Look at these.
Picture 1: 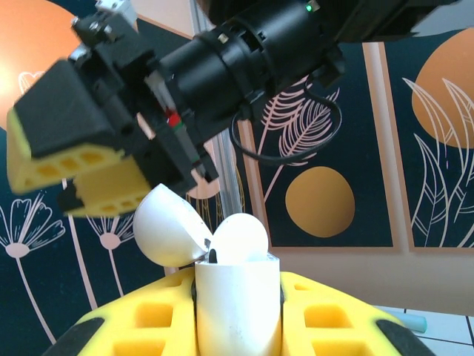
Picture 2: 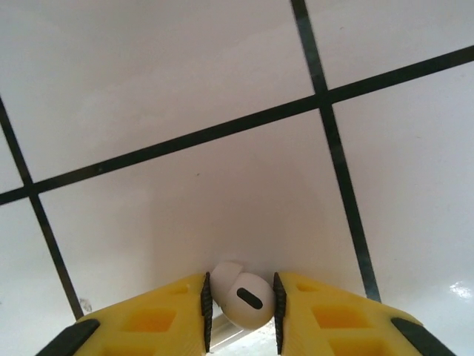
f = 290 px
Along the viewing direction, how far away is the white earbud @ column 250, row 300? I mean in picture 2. The depth is 8.4 cm.
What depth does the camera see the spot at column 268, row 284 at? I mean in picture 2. Looks like 9.0 cm.
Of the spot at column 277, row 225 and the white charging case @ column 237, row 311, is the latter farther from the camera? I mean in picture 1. no
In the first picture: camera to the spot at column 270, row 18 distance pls Its depth is about 16.7 cm.
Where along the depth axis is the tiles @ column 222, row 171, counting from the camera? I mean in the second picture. Depth: 9.0 cm.
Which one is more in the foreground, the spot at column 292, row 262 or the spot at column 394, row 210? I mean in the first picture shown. The nearer one is the spot at column 394, row 210.
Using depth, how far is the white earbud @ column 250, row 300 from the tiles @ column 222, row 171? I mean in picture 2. It's about 3.9 cm.
